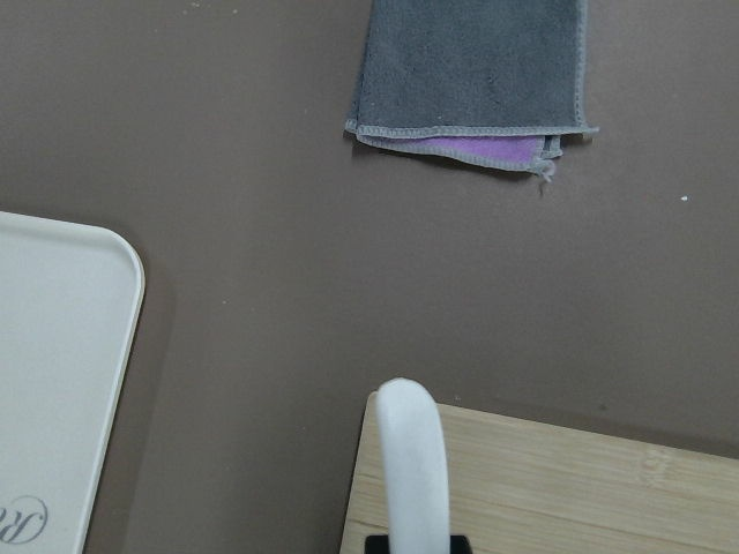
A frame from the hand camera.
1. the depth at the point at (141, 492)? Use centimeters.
29.8 cm
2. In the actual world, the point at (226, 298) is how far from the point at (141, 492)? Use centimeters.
11.7 cm
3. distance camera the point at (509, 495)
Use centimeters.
26.3 cm
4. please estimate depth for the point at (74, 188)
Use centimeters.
33.3 cm
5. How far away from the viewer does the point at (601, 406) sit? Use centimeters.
28.0 cm
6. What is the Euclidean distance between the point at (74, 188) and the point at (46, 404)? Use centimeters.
13.2 cm
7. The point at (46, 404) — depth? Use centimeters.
31.1 cm
